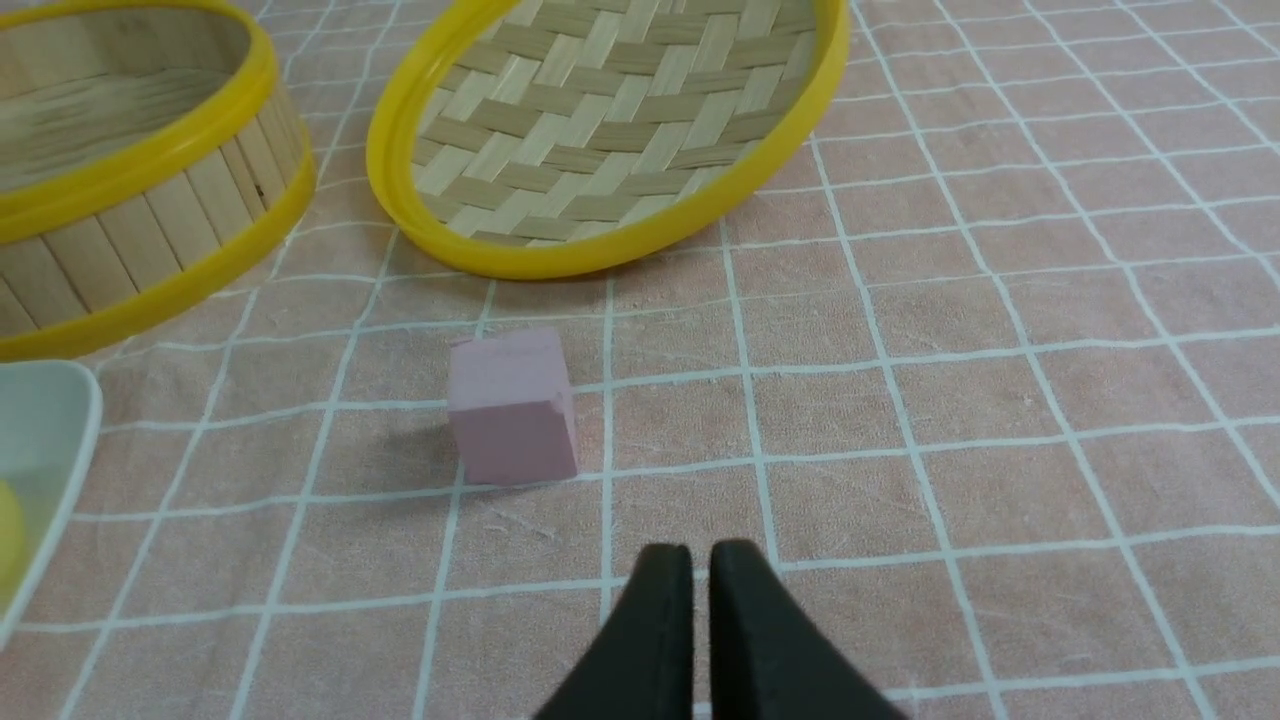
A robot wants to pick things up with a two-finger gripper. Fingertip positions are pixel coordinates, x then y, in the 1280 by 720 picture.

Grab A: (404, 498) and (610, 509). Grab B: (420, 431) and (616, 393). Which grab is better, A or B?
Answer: B

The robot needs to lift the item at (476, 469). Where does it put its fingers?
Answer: [[433, 440], [607, 415]]

